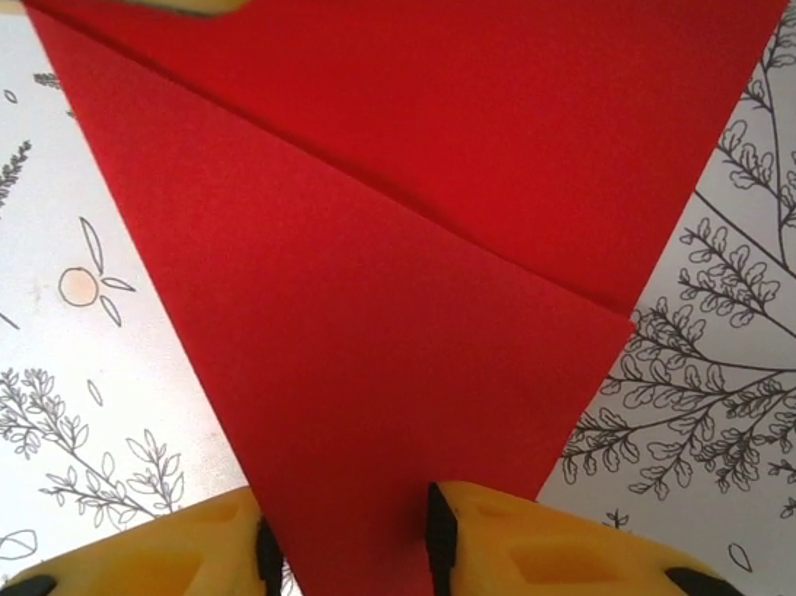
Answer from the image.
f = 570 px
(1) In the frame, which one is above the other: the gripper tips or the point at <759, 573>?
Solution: the gripper tips
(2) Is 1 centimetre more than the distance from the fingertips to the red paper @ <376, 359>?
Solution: no
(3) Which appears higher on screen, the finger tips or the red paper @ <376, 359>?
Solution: the red paper @ <376, 359>
